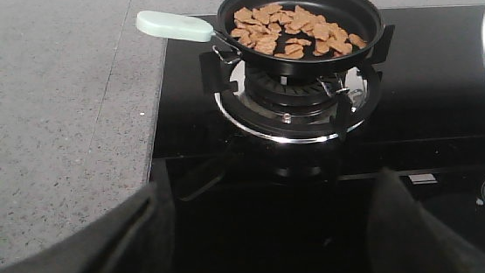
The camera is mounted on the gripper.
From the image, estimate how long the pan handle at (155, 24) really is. roughly 6.2 cm
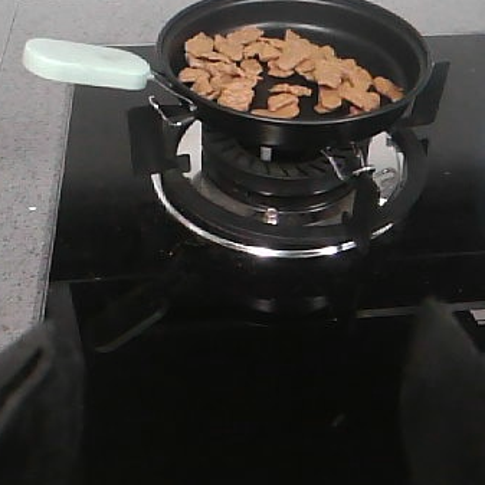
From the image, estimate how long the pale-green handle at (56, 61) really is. roughly 6.2 cm
